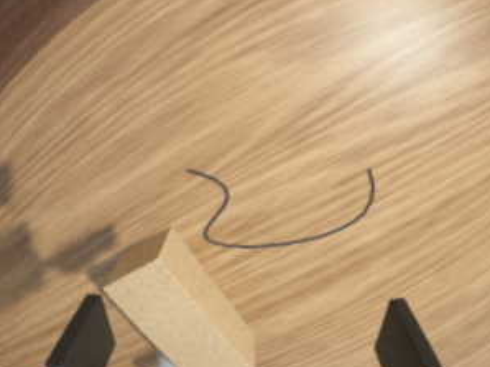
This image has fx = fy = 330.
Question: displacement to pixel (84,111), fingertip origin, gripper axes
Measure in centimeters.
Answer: 16 centimetres left, 4 centimetres up and 24 centimetres forward to reach pixel (84,111).

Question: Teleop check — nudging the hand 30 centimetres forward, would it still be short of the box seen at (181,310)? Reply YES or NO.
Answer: NO

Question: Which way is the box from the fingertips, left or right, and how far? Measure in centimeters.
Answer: Maybe 6 centimetres left.

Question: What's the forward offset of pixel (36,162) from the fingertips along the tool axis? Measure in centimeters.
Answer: Looks like 23 centimetres.

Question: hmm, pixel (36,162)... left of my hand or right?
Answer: For pixel (36,162), it's left.

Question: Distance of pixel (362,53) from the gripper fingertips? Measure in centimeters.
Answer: 28 centimetres, roughly.

